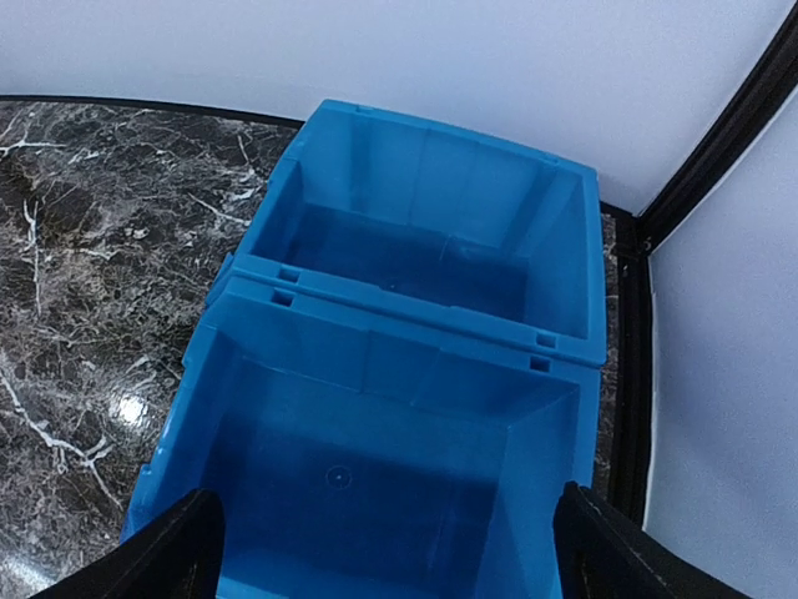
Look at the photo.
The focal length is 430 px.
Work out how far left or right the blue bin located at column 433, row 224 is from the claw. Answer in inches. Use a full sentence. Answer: Seen from the wrist camera, the blue bin located at column 433, row 224 is offset from the fingertips by 1.5 in to the right.
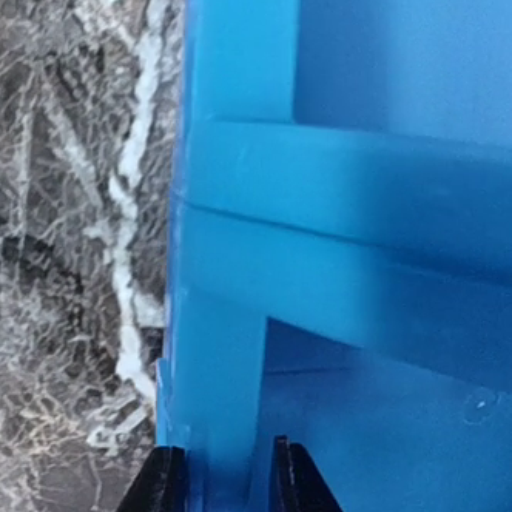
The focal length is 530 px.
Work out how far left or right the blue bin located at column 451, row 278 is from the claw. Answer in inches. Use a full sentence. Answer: Seen from the wrist camera, the blue bin located at column 451, row 278 is offset from the fingertips by 1.0 in to the right.
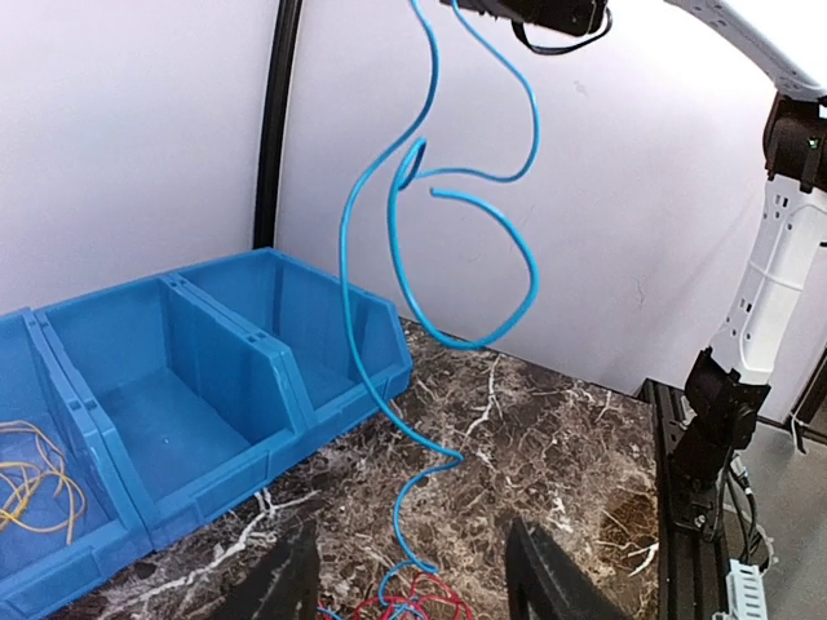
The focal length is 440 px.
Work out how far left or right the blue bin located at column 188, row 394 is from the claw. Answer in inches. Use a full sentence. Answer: Seen from the wrist camera, the blue bin located at column 188, row 394 is offset from the fingertips by 9.1 in to the left.
